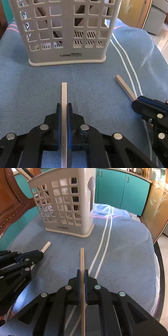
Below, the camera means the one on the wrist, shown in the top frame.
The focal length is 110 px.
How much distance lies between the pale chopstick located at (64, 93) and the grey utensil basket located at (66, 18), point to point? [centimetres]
8.9

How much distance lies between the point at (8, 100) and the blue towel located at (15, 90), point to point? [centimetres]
1.8

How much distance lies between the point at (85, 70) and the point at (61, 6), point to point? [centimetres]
9.7

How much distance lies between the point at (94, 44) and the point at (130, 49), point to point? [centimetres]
10.7

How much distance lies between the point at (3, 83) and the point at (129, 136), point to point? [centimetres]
18.1

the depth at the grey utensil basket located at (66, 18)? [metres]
0.100

